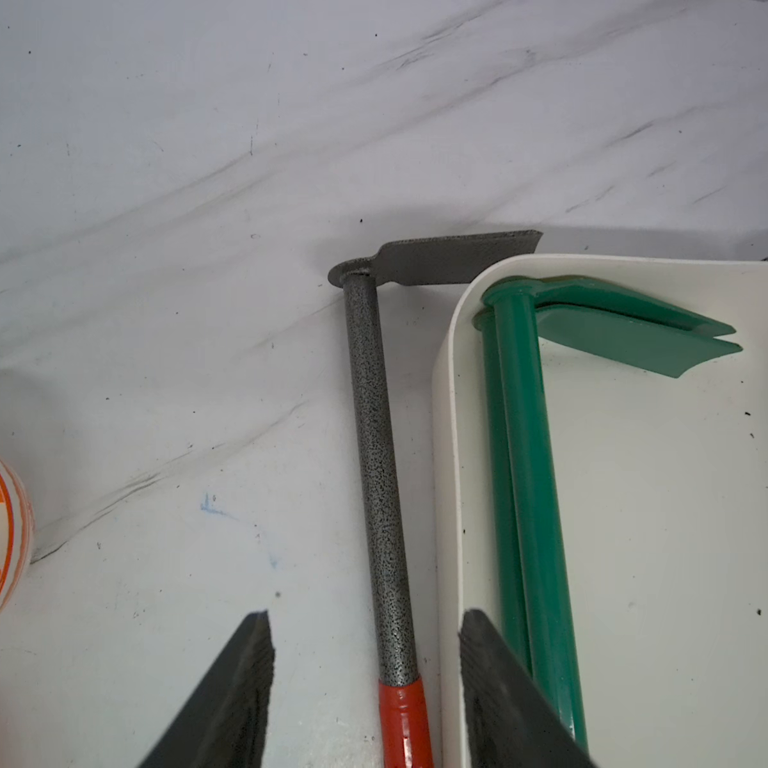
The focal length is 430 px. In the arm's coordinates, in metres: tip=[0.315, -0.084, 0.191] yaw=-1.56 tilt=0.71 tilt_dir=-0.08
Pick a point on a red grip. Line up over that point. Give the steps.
Red grip: at (402, 702)
Going straight down, the gripper lands at: (323, 544)
Offset right in the image ≈ 0.043 m
Offset up in the image ≈ -0.074 m
Image right, in the arm's axes = (cos(yaw), sin(yaw)) = (cos(-1.56), sin(-1.56)) = (0.011, -1.000)
Image up, in the arm's axes = (-sin(yaw), cos(yaw)) = (1.000, 0.011)
Move = offset right × image right + offset up × image up = 0.043 × (0.011, -1.000) + (-0.074) × (1.000, 0.011) = (-0.074, -0.044) m
Goal = tip + move = (0.315, -0.084) + (-0.074, -0.044) = (0.241, -0.128) m
Distance to move = √((-0.074)² + (-0.044)²) = 0.086 m
Lined up before moving (within 0.02 m)? 0.086 ≥ 0.02, so no
